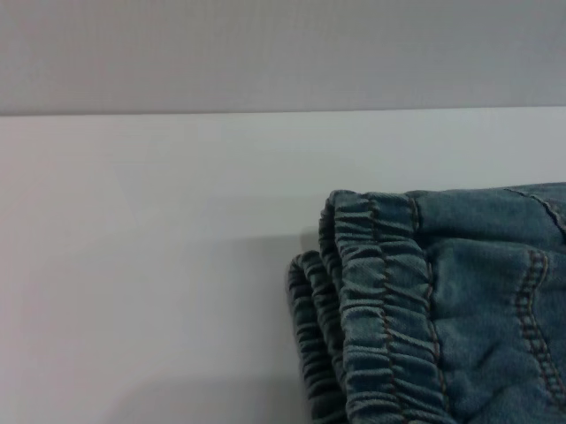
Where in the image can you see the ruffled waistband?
[380, 319]

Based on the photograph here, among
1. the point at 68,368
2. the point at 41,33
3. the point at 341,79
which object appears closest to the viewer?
the point at 68,368

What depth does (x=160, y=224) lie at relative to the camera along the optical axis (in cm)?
28.8

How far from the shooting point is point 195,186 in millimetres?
310

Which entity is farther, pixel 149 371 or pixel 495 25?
pixel 495 25

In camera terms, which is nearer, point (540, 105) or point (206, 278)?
point (206, 278)

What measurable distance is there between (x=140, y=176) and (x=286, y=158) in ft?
0.293

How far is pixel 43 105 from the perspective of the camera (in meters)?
0.331

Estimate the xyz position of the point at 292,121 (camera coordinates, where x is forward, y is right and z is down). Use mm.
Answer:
(361, 10, -62)

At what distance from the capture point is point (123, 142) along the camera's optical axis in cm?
32.7

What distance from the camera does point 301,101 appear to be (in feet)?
1.191

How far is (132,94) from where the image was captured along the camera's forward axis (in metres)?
0.336

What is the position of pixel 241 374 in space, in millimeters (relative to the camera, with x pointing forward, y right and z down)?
(238, -16, 71)

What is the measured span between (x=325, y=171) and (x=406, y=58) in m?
0.098

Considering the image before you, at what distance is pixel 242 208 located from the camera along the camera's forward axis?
0.993 feet

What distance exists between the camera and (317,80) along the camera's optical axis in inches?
13.94

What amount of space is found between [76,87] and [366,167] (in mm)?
183

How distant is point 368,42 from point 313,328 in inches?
7.50
